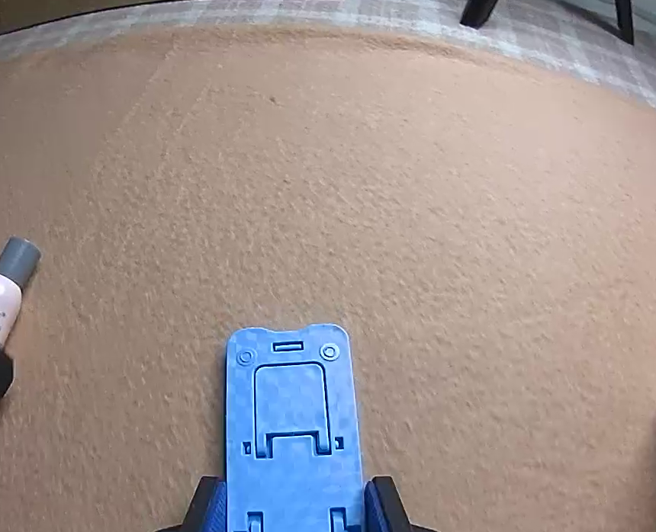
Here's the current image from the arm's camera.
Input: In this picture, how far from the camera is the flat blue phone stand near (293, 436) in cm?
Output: 11.5 cm.
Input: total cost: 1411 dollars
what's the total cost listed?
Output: the total cost is 1411 dollars.
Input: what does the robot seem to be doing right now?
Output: it seems to be gripping or picking up a flat blue plastic object.
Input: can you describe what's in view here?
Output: a flat blue plastic piece with molded hinges and cutouts sits between the gripper's dark fingers, over a tan fuzzy surface. part of a white object with a gray end pokes in at the left edge. at the top there's a plaid patterned surface and some dark legs.
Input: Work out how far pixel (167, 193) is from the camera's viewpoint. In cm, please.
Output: 17.8 cm.
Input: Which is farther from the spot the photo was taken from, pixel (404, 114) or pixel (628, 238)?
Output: Pixel (404, 114).
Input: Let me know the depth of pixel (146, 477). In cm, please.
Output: 12.0 cm.
